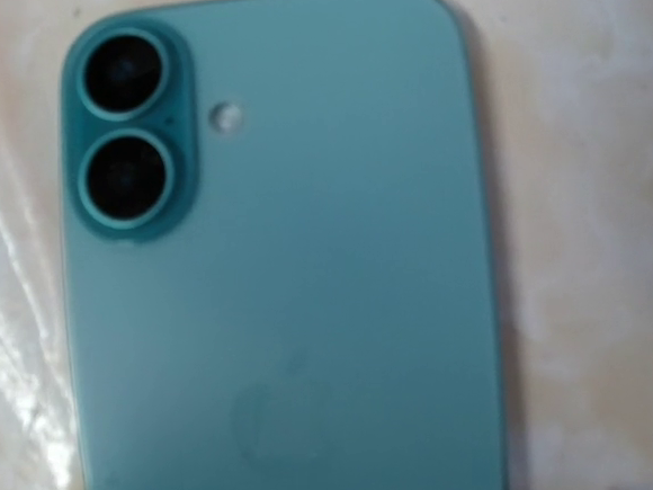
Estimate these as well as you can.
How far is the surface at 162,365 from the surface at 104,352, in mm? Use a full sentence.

The straight-line distance between the surface at 162,365 and the surface at 104,352 is 11 mm.

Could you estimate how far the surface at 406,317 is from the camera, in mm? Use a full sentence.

Looking through the camera, the surface at 406,317 is about 94 mm away.

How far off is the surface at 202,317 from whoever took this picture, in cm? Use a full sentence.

Seen from the camera, the surface at 202,317 lies at a depth of 9.7 cm.

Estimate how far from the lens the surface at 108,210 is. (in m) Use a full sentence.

In camera coordinates, the surface at 108,210 has a depth of 0.095 m.

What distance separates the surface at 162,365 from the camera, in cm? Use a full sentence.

The camera sees the surface at 162,365 at a depth of 9.7 cm.

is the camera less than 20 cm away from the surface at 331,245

yep

